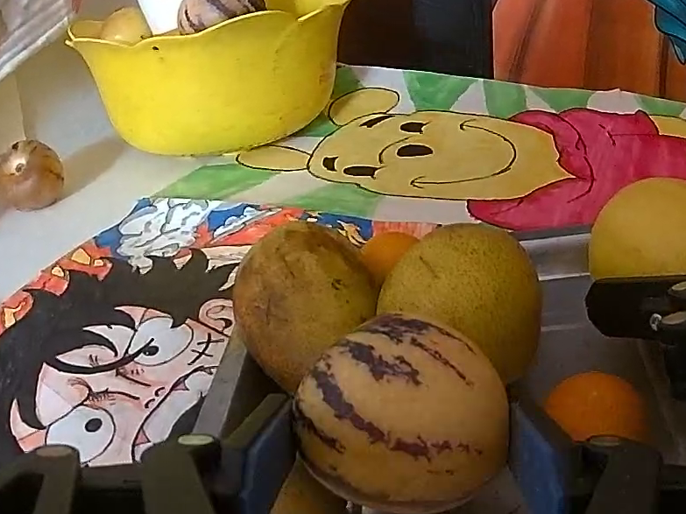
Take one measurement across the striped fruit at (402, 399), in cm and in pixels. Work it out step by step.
Actual span ≈ 4.5 cm
Edges: (402, 315), (402, 512)
Span in the image = 512 − 315 = 197 px
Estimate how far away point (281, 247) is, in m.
0.21
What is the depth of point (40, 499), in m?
0.07
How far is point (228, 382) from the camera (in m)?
0.21
